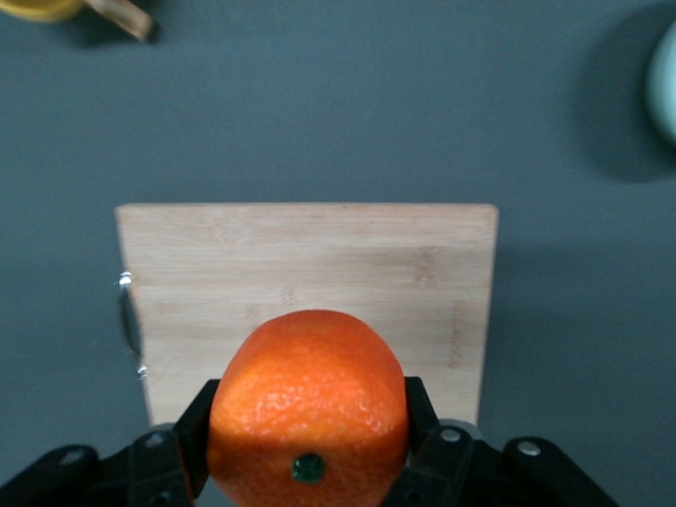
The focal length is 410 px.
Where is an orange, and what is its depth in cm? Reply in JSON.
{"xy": [308, 421], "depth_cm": 11.4}
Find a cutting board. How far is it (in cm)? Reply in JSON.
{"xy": [217, 269], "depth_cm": 37.0}
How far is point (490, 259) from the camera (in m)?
0.35
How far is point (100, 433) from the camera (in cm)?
44.3
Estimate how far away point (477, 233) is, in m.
0.35
